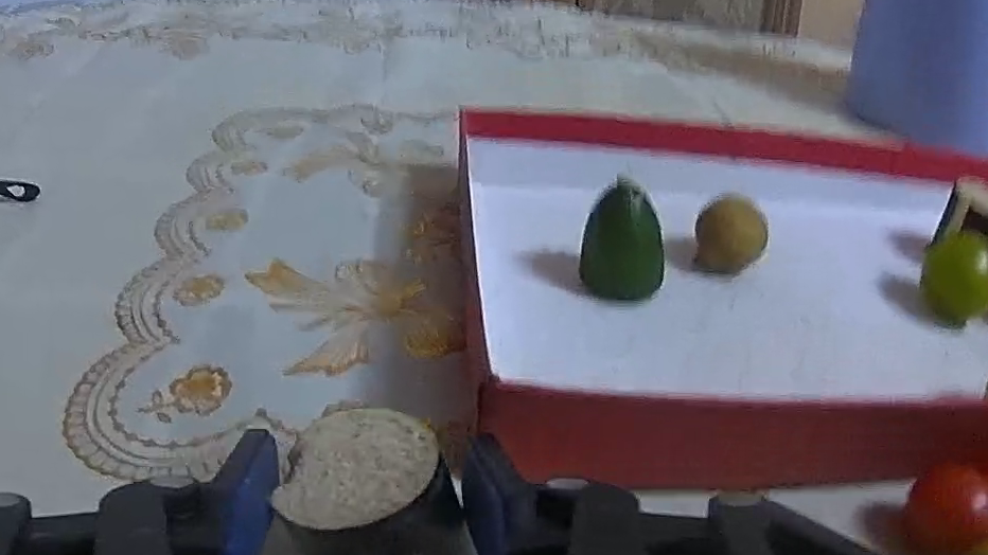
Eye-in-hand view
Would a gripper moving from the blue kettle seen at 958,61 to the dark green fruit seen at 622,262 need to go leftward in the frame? yes
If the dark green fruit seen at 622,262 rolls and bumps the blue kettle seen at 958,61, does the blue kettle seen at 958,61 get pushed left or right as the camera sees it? right
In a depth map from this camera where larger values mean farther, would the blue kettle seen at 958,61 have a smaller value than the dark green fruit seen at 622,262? no
